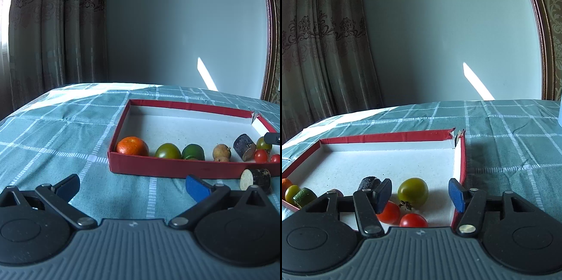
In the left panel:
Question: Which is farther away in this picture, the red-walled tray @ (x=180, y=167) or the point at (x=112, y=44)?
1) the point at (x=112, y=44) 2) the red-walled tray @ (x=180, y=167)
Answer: 1)

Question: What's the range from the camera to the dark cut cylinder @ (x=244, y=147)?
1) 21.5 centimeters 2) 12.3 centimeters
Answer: 1)

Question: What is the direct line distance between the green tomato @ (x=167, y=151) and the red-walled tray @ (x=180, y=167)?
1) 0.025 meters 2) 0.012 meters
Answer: 1)

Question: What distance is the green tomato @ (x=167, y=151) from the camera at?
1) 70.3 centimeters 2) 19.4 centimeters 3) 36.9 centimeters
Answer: 2)

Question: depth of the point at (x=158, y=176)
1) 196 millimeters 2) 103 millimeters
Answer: 1)

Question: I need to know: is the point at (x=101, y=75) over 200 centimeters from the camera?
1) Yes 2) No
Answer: 2)

